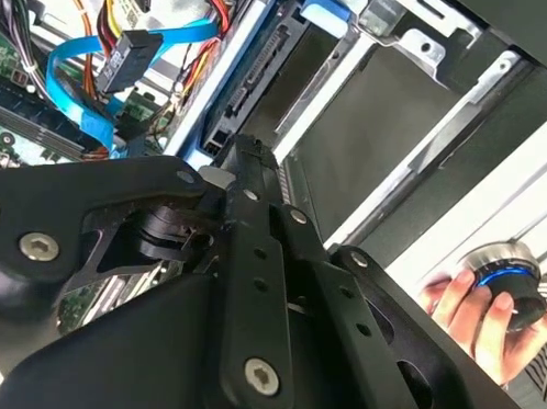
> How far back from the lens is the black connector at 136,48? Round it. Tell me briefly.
Along the camera's viewing axis, the black connector at 136,48 is 13 centimeters out.
